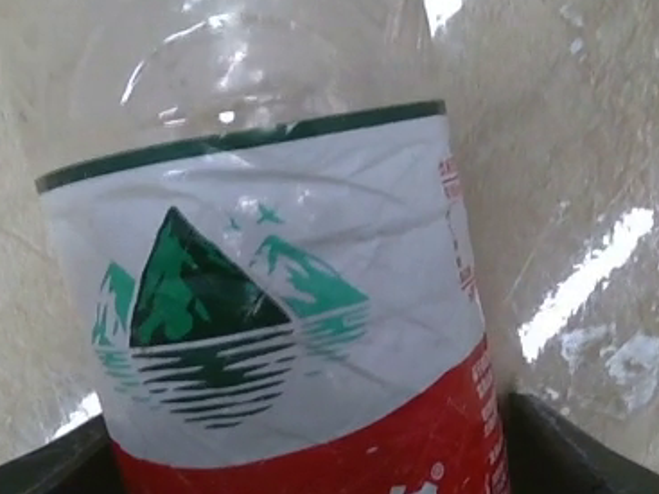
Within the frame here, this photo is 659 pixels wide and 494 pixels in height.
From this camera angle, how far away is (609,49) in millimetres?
140

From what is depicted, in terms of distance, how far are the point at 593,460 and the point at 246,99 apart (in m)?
0.069

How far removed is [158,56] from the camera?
0.086m

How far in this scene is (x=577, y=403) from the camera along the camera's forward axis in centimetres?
14.8

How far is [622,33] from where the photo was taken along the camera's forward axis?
139 mm

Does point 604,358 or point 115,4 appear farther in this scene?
point 604,358

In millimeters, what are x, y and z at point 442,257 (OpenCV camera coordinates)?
(15, 2, 95)

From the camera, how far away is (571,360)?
14.7 cm

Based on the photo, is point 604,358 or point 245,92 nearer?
point 245,92

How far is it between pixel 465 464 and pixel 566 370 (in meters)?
0.061

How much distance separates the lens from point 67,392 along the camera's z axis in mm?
154

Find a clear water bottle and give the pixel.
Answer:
[275, 394]

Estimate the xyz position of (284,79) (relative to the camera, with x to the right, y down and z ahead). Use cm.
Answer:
(-0.5, -2.0, 8.5)

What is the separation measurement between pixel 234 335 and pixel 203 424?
13 mm

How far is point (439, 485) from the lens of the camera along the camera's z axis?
0.304ft

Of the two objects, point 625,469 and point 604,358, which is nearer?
point 625,469

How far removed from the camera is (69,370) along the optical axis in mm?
153
